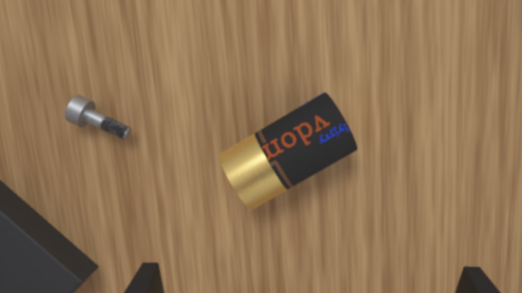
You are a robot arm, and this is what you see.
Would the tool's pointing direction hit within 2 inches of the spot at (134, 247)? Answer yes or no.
no
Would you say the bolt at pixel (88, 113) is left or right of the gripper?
left
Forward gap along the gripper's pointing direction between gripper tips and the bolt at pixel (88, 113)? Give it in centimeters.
9.5 centimeters
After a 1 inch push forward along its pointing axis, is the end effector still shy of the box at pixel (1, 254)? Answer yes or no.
yes
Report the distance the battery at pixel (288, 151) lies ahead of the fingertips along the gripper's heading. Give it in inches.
2.8 inches
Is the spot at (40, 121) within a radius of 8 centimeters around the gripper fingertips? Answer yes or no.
no
